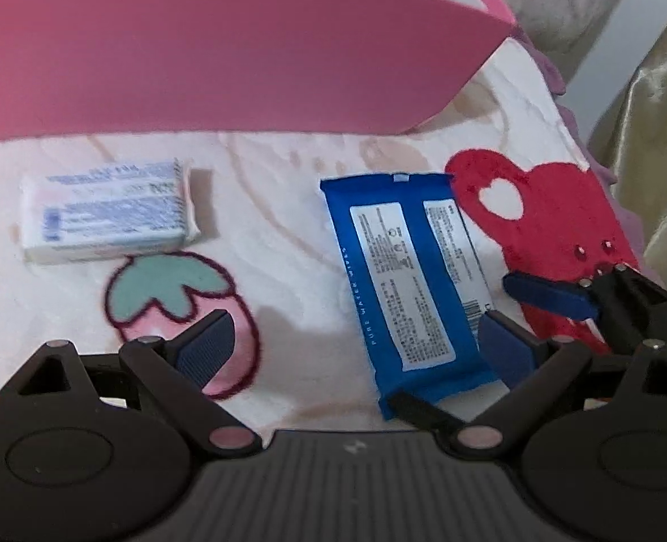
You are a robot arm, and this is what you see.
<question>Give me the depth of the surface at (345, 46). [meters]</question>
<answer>about 0.175 meters</answer>
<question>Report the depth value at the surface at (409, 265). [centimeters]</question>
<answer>about 21.4 centimeters</answer>
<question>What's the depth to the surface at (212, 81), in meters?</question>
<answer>about 0.179 meters</answer>
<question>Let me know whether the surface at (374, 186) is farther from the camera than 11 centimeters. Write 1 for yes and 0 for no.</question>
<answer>1</answer>
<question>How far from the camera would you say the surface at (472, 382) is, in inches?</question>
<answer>about 7.8 inches</answer>
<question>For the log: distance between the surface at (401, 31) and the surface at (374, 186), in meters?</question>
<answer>about 0.086 meters</answer>
